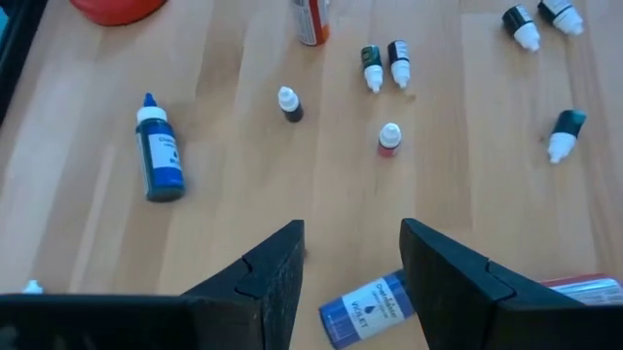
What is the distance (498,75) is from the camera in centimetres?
30.6

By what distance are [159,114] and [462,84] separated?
30.5 cm

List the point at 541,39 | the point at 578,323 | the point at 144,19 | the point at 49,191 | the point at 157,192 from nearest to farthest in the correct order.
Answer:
1. the point at 578,323
2. the point at 157,192
3. the point at 541,39
4. the point at 49,191
5. the point at 144,19

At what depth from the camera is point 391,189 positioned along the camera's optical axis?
290 millimetres

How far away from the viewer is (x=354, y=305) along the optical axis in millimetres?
238

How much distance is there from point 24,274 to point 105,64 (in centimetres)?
24.7

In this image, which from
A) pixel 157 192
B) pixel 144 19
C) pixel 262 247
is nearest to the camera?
pixel 262 247

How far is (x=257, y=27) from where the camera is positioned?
362mm

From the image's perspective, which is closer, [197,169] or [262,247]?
[262,247]

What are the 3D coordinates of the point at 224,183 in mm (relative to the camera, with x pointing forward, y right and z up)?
(314, -89, -5)

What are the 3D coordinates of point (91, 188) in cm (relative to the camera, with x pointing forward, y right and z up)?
(33.3, -23.8, -1.1)

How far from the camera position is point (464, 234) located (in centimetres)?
27.1

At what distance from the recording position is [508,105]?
0.30m

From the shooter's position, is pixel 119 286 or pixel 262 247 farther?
pixel 119 286

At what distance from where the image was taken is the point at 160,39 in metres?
0.38

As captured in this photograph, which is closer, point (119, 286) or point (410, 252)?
point (410, 252)

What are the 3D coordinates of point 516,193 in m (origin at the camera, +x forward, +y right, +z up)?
(0.274, 0.178, -0.014)

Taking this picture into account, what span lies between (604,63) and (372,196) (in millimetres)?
255

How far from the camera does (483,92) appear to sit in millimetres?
303

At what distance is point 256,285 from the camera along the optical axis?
63mm

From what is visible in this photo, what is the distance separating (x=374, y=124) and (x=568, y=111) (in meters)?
0.17

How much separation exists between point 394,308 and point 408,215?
0.276 ft

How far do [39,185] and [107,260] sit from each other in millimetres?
127
